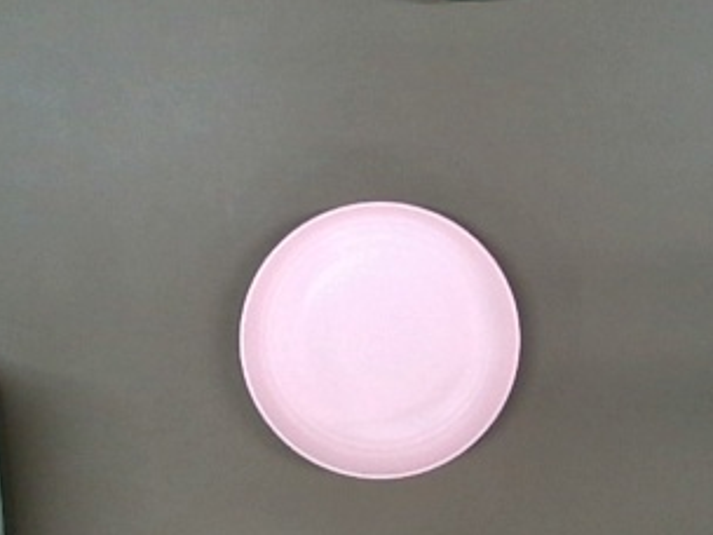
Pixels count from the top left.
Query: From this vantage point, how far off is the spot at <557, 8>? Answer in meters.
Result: ~0.639 meters
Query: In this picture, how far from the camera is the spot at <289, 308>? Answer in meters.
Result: ~0.663 meters
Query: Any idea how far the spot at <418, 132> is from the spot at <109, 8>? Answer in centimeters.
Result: ~23.4 centimeters
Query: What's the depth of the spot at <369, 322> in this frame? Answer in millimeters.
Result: ~664 millimeters
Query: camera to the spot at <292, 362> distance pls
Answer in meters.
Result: ~0.667 meters
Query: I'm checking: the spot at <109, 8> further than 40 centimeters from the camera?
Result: yes
